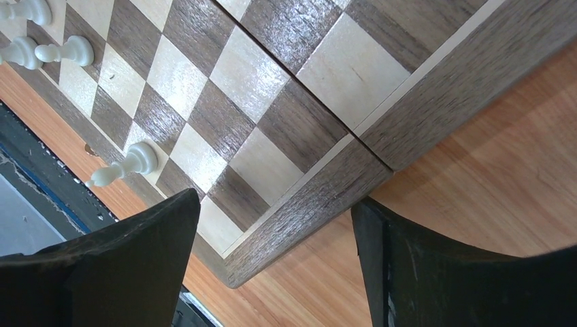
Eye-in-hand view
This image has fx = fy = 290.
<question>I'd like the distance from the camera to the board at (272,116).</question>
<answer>roughly 12.5 cm</answer>
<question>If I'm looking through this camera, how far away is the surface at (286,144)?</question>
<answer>roughly 12.7 cm</answer>
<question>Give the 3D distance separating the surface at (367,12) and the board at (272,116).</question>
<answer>roughly 5.3 cm</answer>
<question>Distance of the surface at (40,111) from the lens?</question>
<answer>roughly 26.3 cm</answer>
